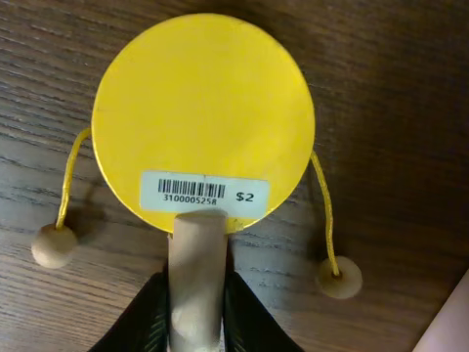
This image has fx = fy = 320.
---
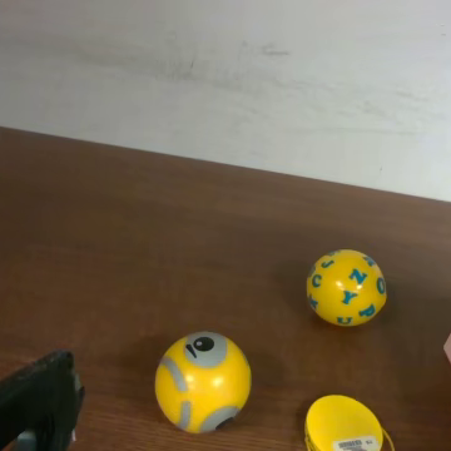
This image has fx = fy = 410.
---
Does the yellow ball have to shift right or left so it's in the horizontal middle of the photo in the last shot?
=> Left
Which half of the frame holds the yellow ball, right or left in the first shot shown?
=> Left
